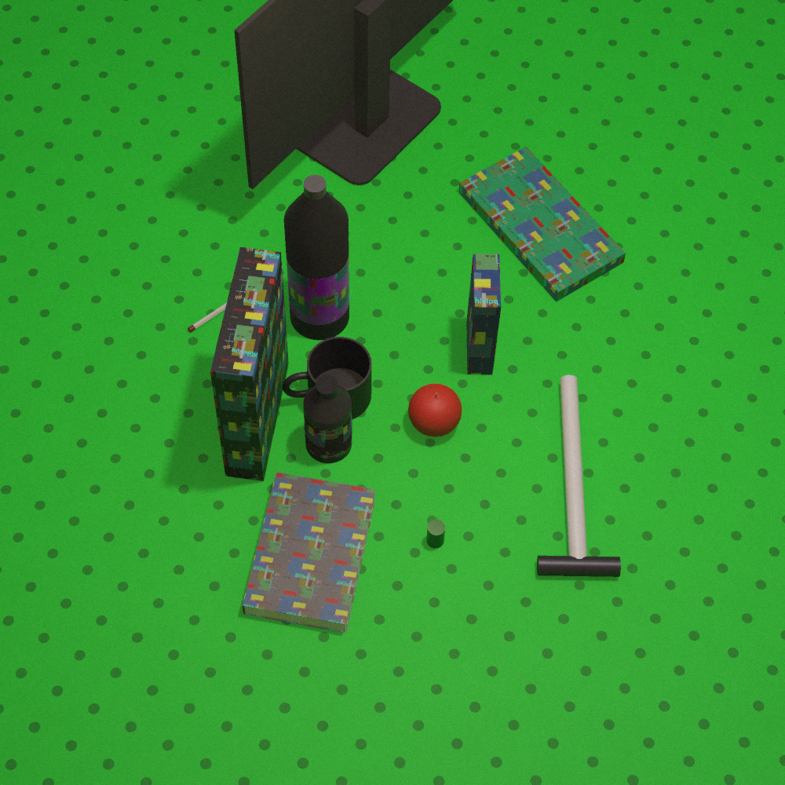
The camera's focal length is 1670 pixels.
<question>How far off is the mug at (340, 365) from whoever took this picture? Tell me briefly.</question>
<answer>Close to 7.9 feet.</answer>
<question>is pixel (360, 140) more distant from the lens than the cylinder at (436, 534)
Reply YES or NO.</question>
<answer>YES</answer>
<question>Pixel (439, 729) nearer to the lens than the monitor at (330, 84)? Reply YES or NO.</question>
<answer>YES</answer>
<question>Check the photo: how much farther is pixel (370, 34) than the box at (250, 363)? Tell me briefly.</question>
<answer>Looks like 1.1 feet.</answer>
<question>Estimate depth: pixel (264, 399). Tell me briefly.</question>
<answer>Roughly 7.3 feet from the viewpoint.</answer>
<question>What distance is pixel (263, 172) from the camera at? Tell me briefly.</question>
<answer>That's 8.1 feet.</answer>
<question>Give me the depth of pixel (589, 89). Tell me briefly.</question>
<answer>The camera is 8.9 feet from pixel (589, 89).</answer>
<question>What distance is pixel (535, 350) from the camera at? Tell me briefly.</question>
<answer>Pixel (535, 350) sits about 8.0 feet away.</answer>
